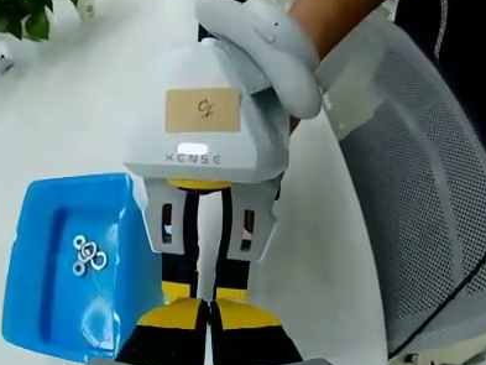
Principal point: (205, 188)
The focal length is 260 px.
Report x, y, z in cm for the tan sticker, relative to the camera, with axes x right, y down, z forward.
=> (-0.1, -2.4, 8.5)
